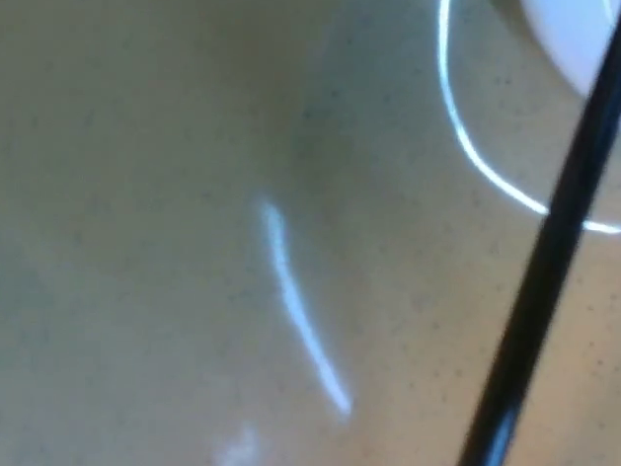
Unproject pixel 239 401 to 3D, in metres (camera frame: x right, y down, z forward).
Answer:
(-0.013, 0.032, 0.170)

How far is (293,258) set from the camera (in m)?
0.18

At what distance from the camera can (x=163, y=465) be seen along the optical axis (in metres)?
0.16

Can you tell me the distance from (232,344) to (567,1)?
86mm

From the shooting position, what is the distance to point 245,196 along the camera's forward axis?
17.0cm

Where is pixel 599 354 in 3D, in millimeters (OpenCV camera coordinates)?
(58, 24, 173)

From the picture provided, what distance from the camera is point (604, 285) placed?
0.17m

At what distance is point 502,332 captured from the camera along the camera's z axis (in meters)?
0.18

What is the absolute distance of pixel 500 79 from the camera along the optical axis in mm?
166

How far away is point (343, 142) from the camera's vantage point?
0.17 meters

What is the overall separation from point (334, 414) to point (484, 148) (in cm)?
6.0

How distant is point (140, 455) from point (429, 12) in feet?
0.31

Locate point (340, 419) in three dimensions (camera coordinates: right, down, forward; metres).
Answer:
(0.006, 0.037, 0.175)

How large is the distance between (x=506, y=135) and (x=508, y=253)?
24 mm

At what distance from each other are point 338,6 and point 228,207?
41 mm

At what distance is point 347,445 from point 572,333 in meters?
0.05

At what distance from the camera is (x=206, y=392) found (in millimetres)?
168

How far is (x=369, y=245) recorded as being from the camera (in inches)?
7.04
